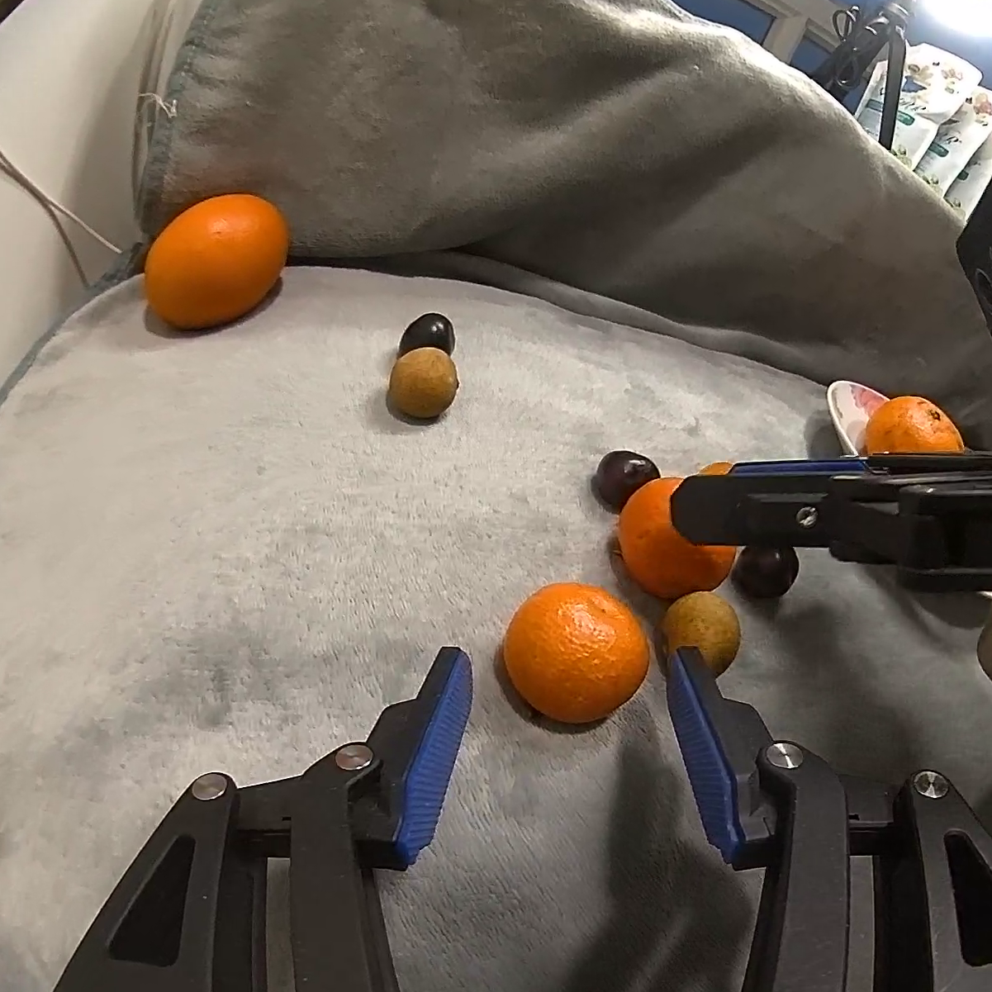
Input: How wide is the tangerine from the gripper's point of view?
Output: I'd estimate 36 millimeters.
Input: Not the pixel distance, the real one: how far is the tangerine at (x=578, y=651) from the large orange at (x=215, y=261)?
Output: They're about 214 millimeters apart.
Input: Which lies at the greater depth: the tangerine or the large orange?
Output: The large orange is the farther one.
